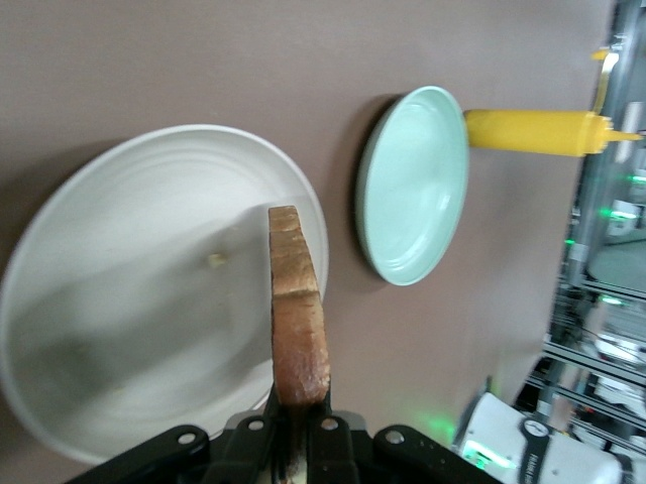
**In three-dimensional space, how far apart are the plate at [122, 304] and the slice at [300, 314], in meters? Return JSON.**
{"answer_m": 0.134}

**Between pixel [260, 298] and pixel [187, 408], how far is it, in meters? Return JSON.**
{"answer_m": 0.089}

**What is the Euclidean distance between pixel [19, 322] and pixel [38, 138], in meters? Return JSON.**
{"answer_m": 0.083}

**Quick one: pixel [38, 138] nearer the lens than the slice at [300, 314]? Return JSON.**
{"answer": false}

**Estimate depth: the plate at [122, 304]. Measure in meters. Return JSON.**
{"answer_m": 0.215}

